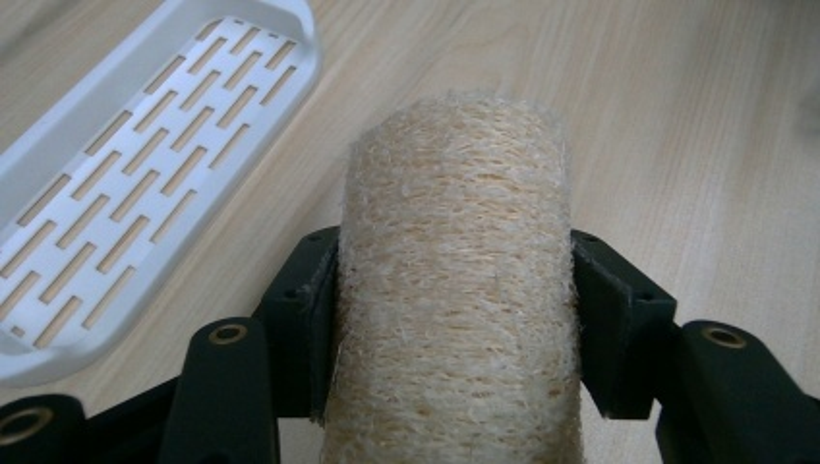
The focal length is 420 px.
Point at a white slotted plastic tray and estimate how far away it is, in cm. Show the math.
Position in the image: (124, 169)
Edge pixels: (48, 112), (198, 228)
Size in pixels = √((198 − 48)² + (228 − 112)²) = 190 px
Real size ≈ 6.7 cm
Depth = focal length × real size ÷ size in pixels = 420 × 6.7 ÷ 190 = 14.8 cm
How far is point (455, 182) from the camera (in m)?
0.06
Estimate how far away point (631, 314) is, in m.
0.07
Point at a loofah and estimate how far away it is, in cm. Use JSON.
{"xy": [453, 391], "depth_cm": 5.4}
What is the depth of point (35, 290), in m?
0.13
